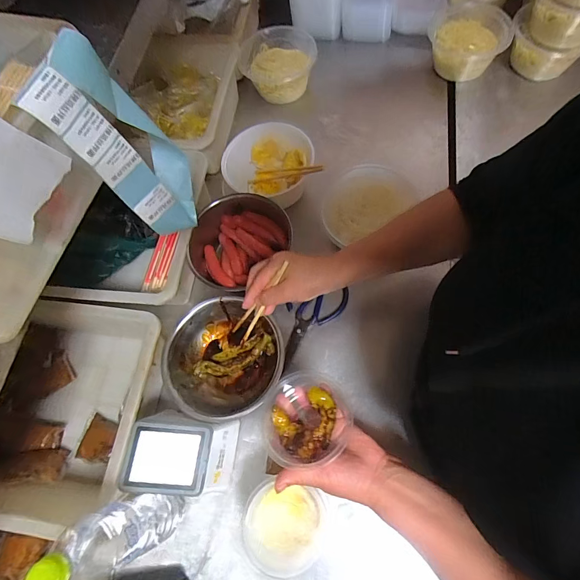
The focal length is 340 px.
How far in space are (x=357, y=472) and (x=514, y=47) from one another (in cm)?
84.5

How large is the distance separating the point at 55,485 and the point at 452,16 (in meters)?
1.128

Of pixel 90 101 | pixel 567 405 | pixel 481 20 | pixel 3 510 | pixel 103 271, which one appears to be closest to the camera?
pixel 567 405

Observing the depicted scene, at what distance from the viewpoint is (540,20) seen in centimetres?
60.3

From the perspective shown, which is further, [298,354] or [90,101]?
[298,354]

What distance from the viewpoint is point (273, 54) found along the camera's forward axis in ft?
2.451

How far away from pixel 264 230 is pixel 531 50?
660mm

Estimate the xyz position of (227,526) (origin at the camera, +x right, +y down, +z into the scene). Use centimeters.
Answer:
(-8.8, 34.2, 51.2)

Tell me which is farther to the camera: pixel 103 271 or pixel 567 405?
pixel 103 271

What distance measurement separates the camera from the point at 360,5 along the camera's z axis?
70.9 cm

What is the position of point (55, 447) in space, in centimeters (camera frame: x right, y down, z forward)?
(-36.4, 24.6, 57.4)

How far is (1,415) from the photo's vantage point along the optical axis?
23.07 inches

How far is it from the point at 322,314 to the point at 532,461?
1.276 ft

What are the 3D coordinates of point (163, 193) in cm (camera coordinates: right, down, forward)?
(-13.3, -10.4, 37.4)

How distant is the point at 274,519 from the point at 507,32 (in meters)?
0.992

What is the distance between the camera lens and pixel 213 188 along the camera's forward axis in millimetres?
738

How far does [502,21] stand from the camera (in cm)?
68.8

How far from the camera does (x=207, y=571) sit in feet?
1.626

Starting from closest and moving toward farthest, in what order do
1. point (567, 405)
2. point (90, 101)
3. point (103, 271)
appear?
point (567, 405) → point (90, 101) → point (103, 271)

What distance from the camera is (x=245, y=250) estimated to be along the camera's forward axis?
2.028 feet

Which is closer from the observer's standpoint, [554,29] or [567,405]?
[567,405]

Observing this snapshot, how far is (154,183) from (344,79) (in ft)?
2.343

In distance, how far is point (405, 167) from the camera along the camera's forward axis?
0.673 meters
